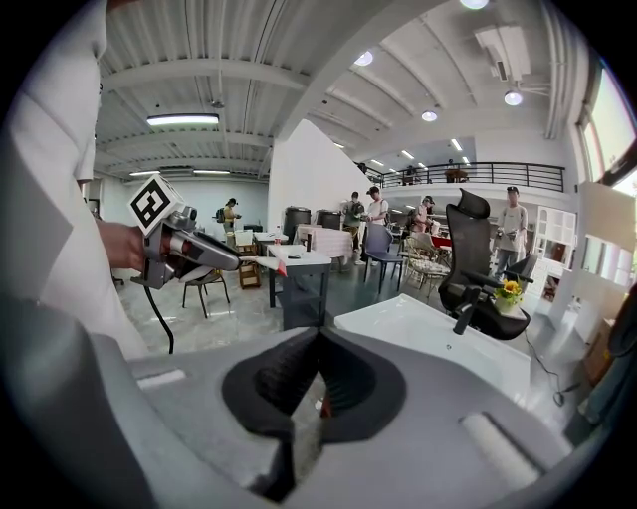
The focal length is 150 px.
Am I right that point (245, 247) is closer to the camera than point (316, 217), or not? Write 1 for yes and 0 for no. 1
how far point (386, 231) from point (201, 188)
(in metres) 6.07
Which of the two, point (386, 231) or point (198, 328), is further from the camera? point (386, 231)
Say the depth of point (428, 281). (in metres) 2.16
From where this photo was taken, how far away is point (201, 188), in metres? 4.33
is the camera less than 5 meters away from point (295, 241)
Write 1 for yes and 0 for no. 1
